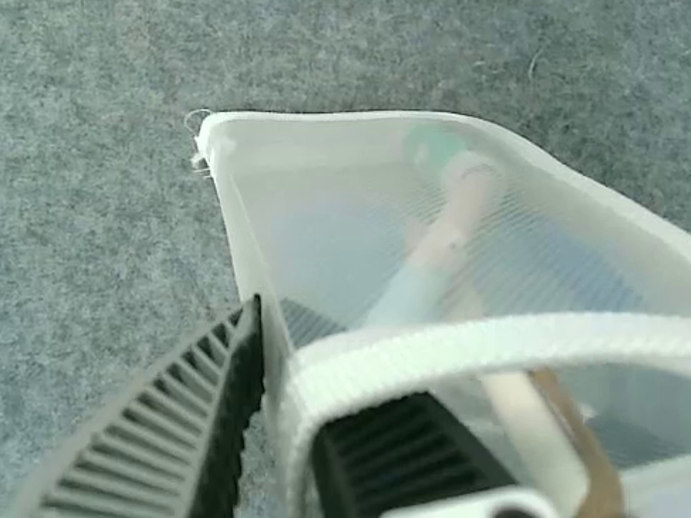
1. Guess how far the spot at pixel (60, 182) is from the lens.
It's roughly 257 millimeters from the lens.
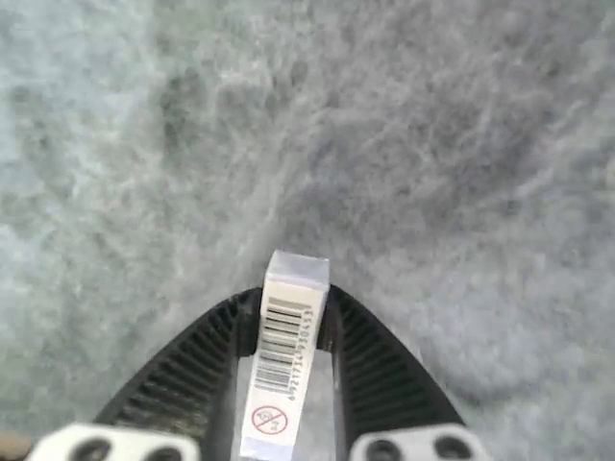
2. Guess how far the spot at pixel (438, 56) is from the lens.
It's roughly 119 millimeters from the lens.
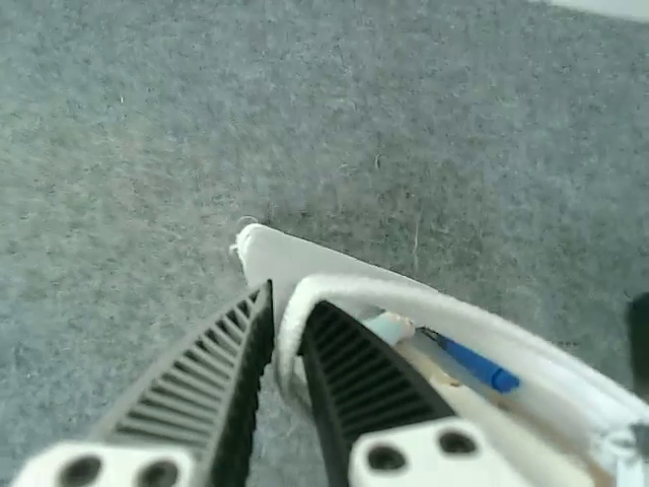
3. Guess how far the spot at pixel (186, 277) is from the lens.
It's roughly 299 millimeters from the lens.
